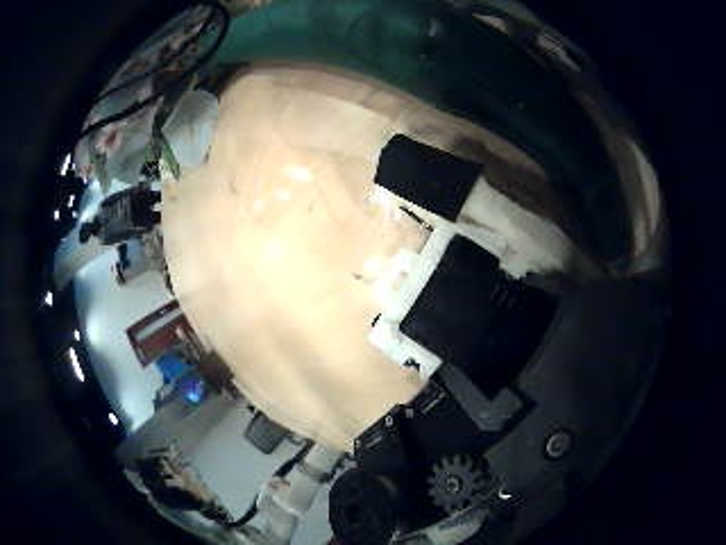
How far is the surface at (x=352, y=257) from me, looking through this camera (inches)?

2.9

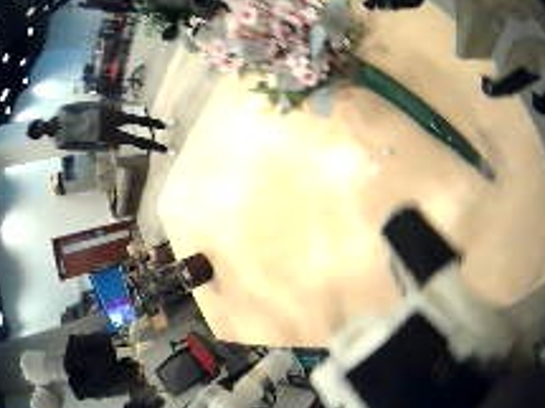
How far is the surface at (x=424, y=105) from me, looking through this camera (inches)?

8.3

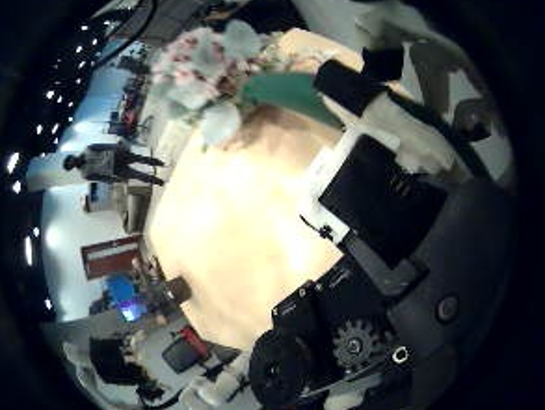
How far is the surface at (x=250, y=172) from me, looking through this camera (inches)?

11.7

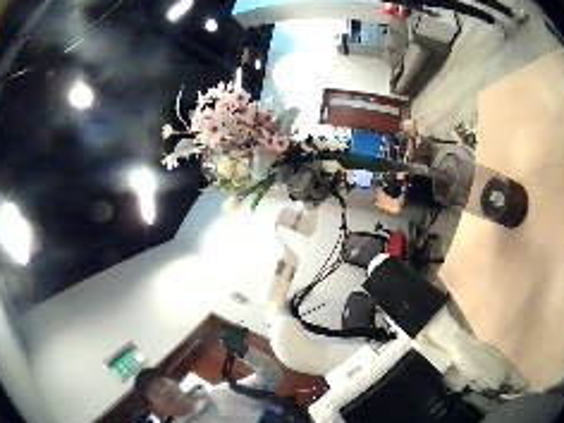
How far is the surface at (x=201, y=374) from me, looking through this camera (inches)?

39.9

